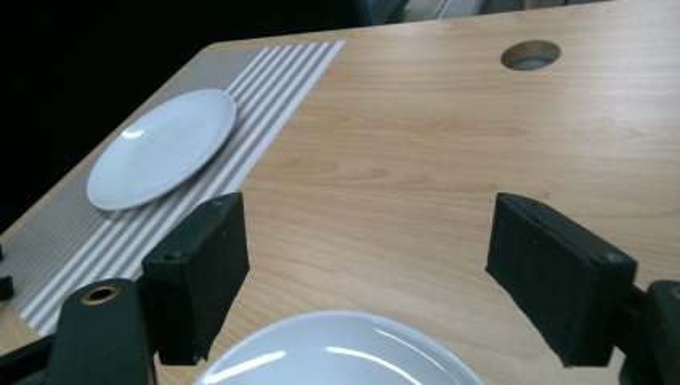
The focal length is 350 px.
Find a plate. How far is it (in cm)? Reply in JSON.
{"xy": [159, 151], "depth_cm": 44.4}
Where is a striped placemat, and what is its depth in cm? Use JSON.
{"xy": [80, 244], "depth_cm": 37.9}
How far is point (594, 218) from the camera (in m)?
0.208
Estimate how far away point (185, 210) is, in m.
0.351
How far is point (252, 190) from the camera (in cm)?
33.6
